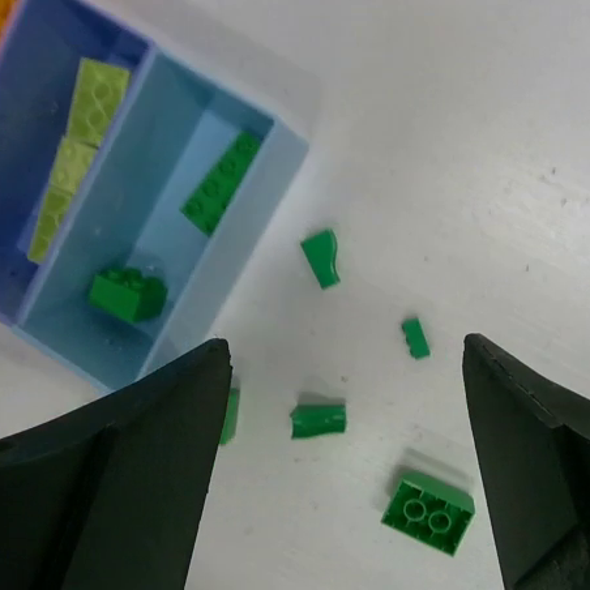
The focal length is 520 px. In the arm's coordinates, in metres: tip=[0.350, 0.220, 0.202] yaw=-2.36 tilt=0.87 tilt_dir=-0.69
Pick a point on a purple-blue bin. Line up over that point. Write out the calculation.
Purple-blue bin: at (16, 120)
Spot straight below the gripper: (390, 309)
Gap right in the image: about -0.208 m
Gap up in the image: about 0.112 m
Image right, in the arm's axes = (cos(yaw), sin(yaw)) = (cos(-2.36), sin(-2.36)) = (-0.710, -0.704)
Image up, in the arm's axes = (-sin(yaw), cos(yaw)) = (0.704, -0.710)
Move = gap right * image right + gap up * image up = -0.208 * (-0.710, -0.704) + 0.112 * (0.704, -0.710) = (0.227, 0.067) m
Goal = tip + move = (0.350, 0.220) + (0.227, 0.067) = (0.577, 0.287) m
Distance to move = sqrt(0.227^2 + 0.067^2) = 0.237 m
Lined up already (within 0.02 m)? 0.237 >= 0.02, so no
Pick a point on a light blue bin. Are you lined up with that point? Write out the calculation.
Light blue bin: at (192, 120)
Spot straight below the gripper: (390, 309)
Gap right in the image: about -0.119 m
Gap up in the image: about 0.116 m
Image right, in the arm's axes = (cos(yaw), sin(yaw)) = (cos(-2.36), sin(-2.36)) = (-0.710, -0.704)
Image up, in the arm's axes = (-sin(yaw), cos(yaw)) = (0.704, -0.710)
Move = gap right * image right + gap up * image up = -0.119 * (-0.710, -0.704) + 0.116 * (0.704, -0.710) = (0.166, 0.001) m
Goal = tip + move = (0.350, 0.220) + (0.166, 0.001) = (0.516, 0.221) m
Distance to move = sqrt(0.166^2 + 0.001^2) = 0.166 m
Lined up (within 0.02 m)? 0.166 >= 0.02, so no
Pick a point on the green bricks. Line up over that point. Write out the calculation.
Green bricks: at (428, 512)
Spot straight below the gripper: (390, 309)
Gap right in the image: about 0.022 m
Gap up in the image: about -0.120 m
Image right, in the arm's axes = (cos(yaw), sin(yaw)) = (cos(-2.36), sin(-2.36)) = (-0.710, -0.704)
Image up, in the arm's axes = (-sin(yaw), cos(yaw)) = (0.704, -0.710)
Move = gap right * image right + gap up * image up = 0.022 * (-0.710, -0.704) + (-0.120) * (0.704, -0.710) = (-0.100, 0.070) m
Goal = tip + move = (0.350, 0.220) + (-0.100, 0.070) = (0.250, 0.290) m
Distance to move = sqrt((-0.100)^2 + 0.070^2) = 0.122 m
Lined up already (within 0.02 m)? 0.122 >= 0.02, so no
